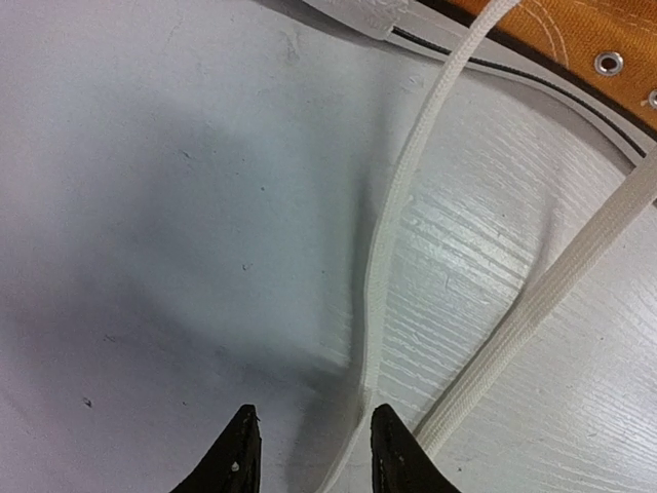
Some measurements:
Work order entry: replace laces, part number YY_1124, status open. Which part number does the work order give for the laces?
The work order gives the part number YY_1124.
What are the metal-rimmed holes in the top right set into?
The metal-rimmed holes are in the orange-brown stitched fabric.
In this picture, how far from the camera is the shoe at (575, 31)?
Estimated at 5.9 centimetres.
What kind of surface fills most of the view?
It is a pale, whitish surface with small dark specks and some scuffed, streaky areas.
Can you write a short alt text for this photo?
Two black gripper tips reach over a pale, speckled surface crossed by white laces, with part of an orange-brown fabric item at the top right.
I wonder if the spot at pixel (404, 98) is further away from the camera than the spot at pixel (563, 65).
yes
